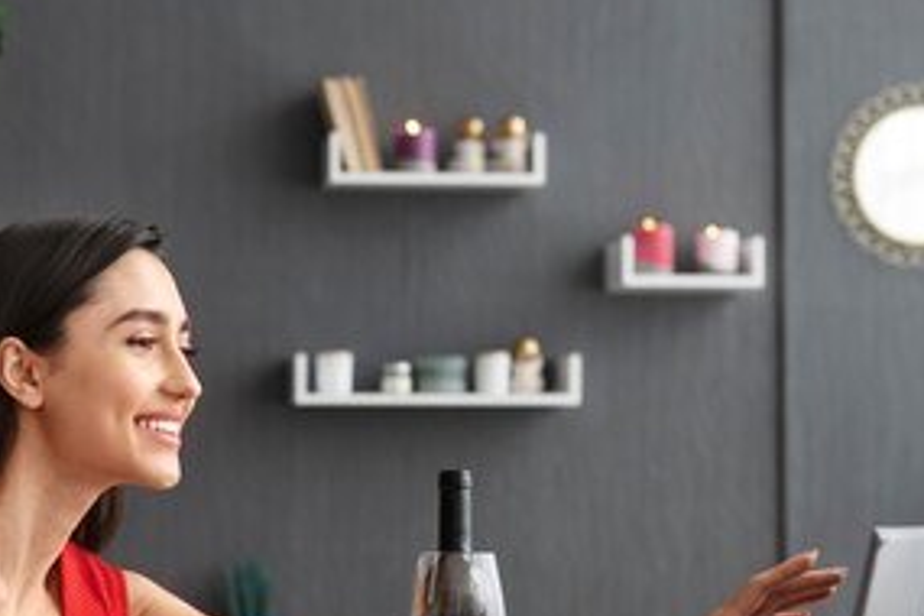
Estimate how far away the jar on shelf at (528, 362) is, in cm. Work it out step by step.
Edges: (528, 336), (528, 395)
True span ~ 14.1 cm
Span in pixels = 395 - 336 = 59 px
Focal length ~ 1890 px
Distance from the camera = focal length * true span / span in pixels = 1890 * 14.1 / 59 = 451.7 cm
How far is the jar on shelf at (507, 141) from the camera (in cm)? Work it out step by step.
Edges: (509, 115), (509, 173)
True span ~ 13.9 cm
Span in pixels = 173 - 115 = 58 px
Distance from the camera = focal length * true span / span in pixels = 1890 * 13.9 / 58 = 452.9 cm
